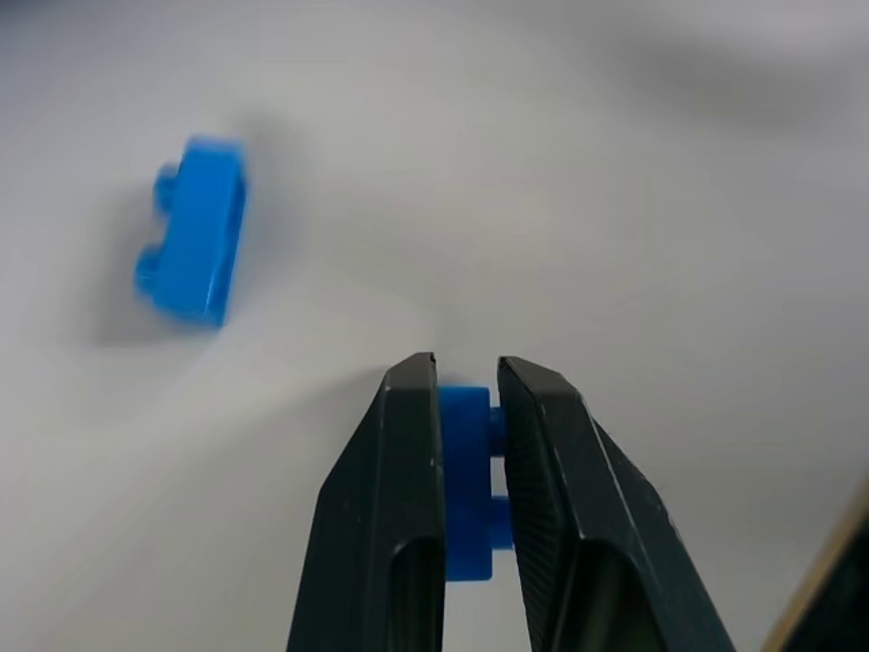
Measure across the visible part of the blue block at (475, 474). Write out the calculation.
True size ≈ 3.2 cm
Edge pixels: (472, 386), (480, 580)
Size in the image = √((480 − 472)² + (580 − 386)²) = 194 px
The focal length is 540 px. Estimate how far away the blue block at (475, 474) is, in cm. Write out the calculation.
Depth = focal length × true size ÷ size in the image = 540 × 3.2 ÷ 194 = 8.9 cm
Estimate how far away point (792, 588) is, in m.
0.11
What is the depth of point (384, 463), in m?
0.07
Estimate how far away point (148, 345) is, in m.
0.11
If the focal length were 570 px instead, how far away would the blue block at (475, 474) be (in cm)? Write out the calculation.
Depth = focal length × true size ÷ size in the image = 570 × 3.2 ÷ 194 = 9.4 cm
